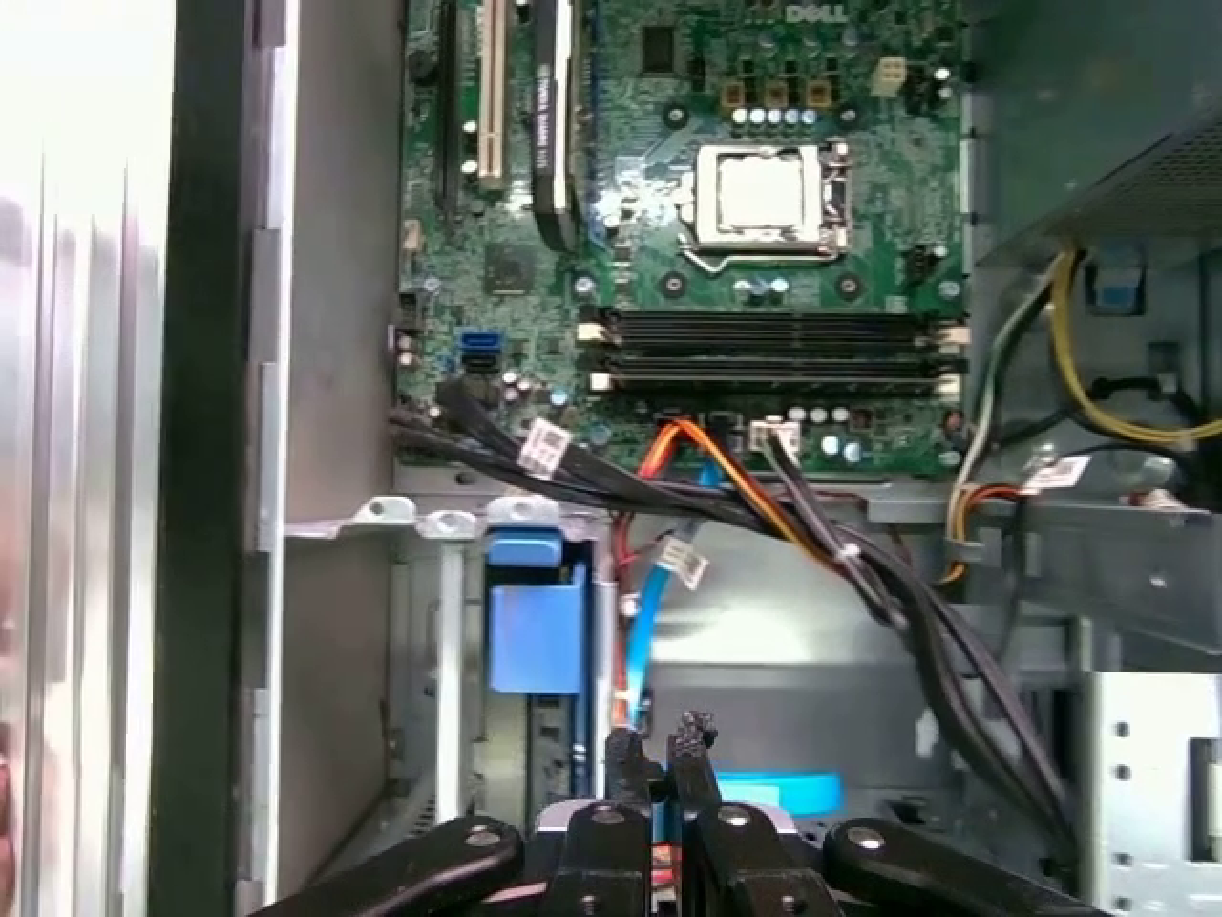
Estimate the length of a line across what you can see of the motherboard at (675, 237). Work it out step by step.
Actual span ≈ 24.0 cm
Opposite edges: (401, 237), (959, 237)
Span in the image = 959 - 401 = 558 px
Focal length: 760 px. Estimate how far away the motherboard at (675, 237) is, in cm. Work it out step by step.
Depth = focal length × actual span / span in the image = 760 × 24.0 / 558 = 32.7 cm
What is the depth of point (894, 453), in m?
0.32
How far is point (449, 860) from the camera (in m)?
0.10
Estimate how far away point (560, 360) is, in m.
0.33
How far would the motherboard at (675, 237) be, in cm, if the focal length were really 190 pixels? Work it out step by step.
Depth = focal length × actual span / span in the image = 190 × 24.0 / 558 = 8.2 cm
